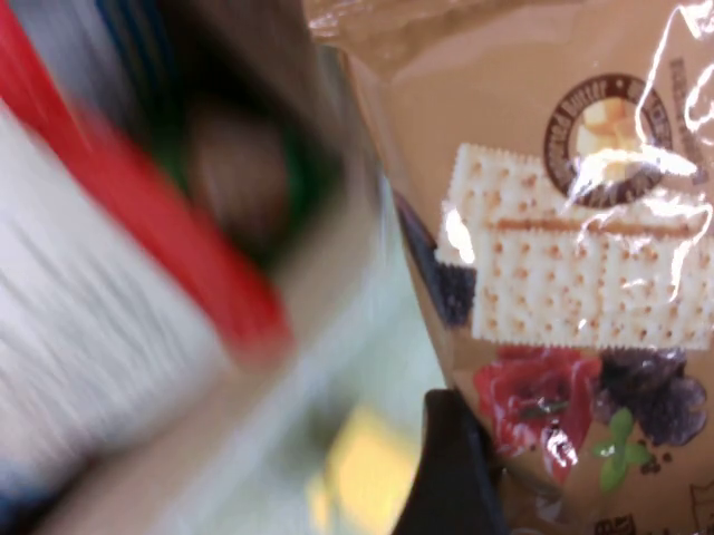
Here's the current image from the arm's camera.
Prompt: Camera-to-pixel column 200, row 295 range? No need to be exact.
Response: Approx. 0.18 m

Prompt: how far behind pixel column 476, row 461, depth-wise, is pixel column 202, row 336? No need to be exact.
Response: Approx. 0.10 m

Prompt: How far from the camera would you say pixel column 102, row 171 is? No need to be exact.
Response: Approx. 0.18 m

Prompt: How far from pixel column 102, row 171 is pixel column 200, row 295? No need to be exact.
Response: Approx. 0.04 m

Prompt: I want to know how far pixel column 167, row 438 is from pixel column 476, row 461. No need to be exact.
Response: Approx. 0.14 m

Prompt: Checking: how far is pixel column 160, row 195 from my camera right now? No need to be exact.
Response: Approx. 0.18 m

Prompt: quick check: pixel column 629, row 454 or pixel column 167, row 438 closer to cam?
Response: Pixel column 629, row 454

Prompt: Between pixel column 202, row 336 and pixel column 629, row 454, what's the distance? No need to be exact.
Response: Approx. 0.12 m

